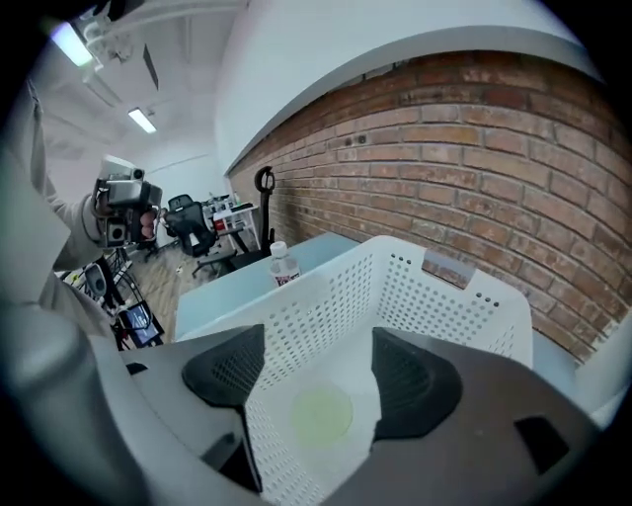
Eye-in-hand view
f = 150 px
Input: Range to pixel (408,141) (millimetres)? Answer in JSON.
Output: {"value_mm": 351}
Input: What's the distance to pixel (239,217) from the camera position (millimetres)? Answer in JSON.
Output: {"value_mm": 2093}
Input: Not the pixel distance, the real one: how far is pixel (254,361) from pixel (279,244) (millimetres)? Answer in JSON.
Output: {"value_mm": 213}
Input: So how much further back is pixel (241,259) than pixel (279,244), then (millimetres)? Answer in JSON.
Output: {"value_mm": 884}
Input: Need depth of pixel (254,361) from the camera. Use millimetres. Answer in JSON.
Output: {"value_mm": 77}
